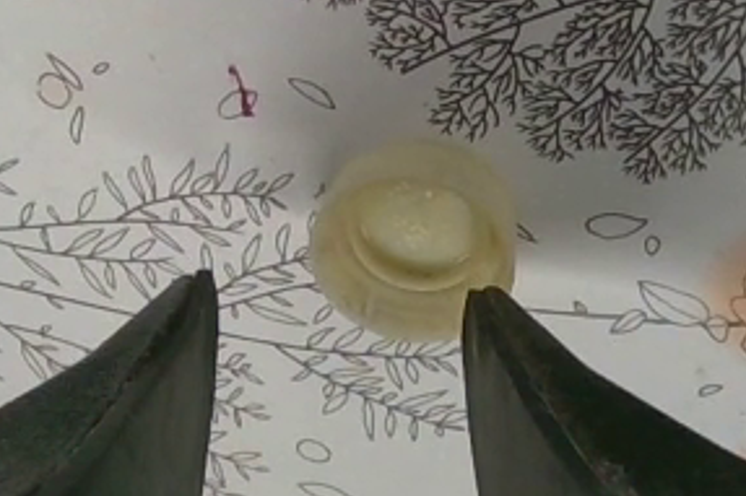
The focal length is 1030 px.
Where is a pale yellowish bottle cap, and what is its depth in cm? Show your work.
Position in the image: (411, 232)
Endpoints: (313, 240), (513, 240)
Size in pixels = 513 - 313 = 200 px
Physical size ≈ 3.1 cm
Distance from the camera = focal length * physical size / size in pixels = 1030 * 3.1 / 200 = 16.0 cm
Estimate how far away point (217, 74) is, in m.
0.154
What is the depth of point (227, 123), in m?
0.158
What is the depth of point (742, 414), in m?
0.166
